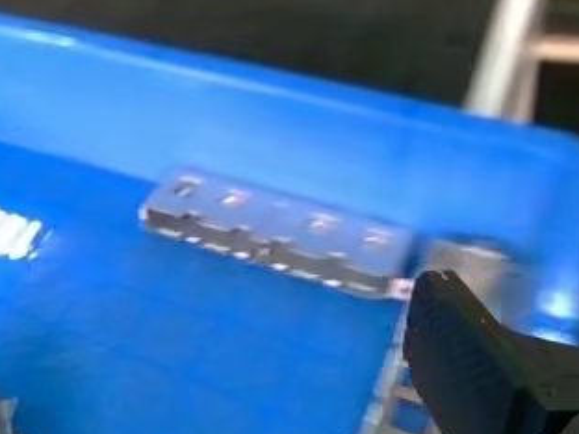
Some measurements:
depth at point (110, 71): 366mm
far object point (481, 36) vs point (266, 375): Point (481, 36)
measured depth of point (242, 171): 376mm
